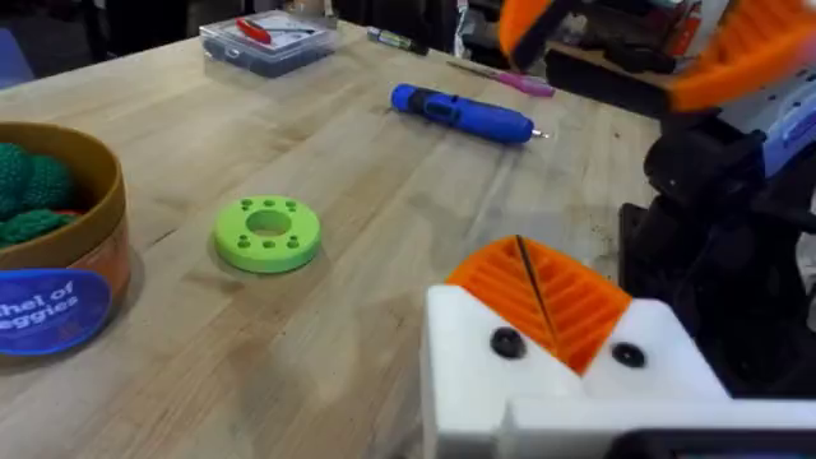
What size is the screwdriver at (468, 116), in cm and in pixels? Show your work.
Real size ≈ 24.0 cm
Opposite edges: (391, 95), (542, 136)
Apparent size = √((542 − 391)² + (136 − 95)²) = 156 px
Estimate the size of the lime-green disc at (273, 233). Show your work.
Real size ≈ 8.4 cm
Opposite edges: (214, 233), (319, 233)
Apparent size = 319 − 214 = 105 px
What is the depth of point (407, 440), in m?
0.289
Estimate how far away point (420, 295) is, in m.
0.392
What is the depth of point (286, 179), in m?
0.491
